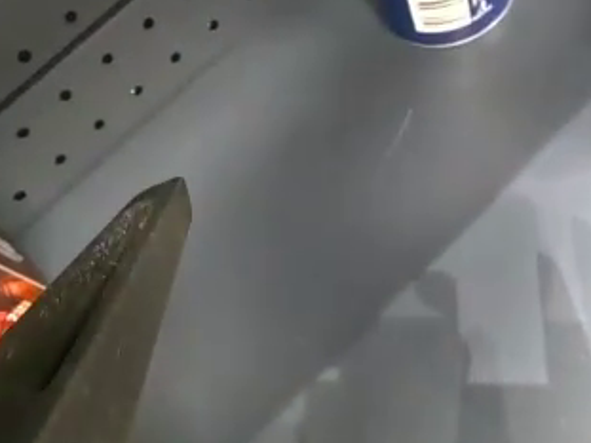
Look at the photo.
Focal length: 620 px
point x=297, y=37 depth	12.4 inches
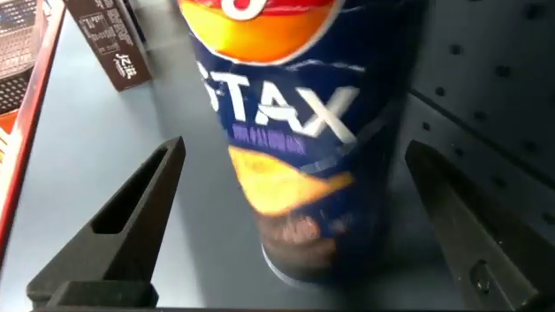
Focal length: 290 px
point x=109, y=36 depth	11.5 inches
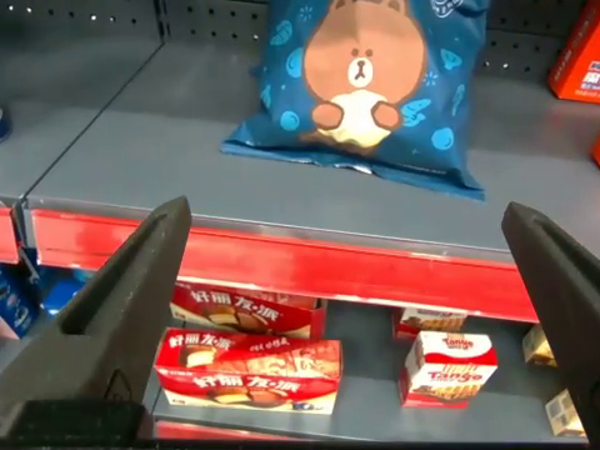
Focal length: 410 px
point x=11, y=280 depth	23.3 inches
